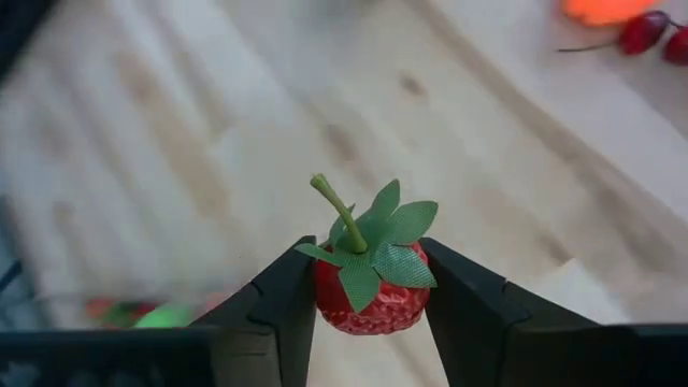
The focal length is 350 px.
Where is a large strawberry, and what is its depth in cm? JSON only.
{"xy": [373, 275], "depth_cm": 8.5}
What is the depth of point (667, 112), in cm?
20.0
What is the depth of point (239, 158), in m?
0.306
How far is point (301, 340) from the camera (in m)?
0.077
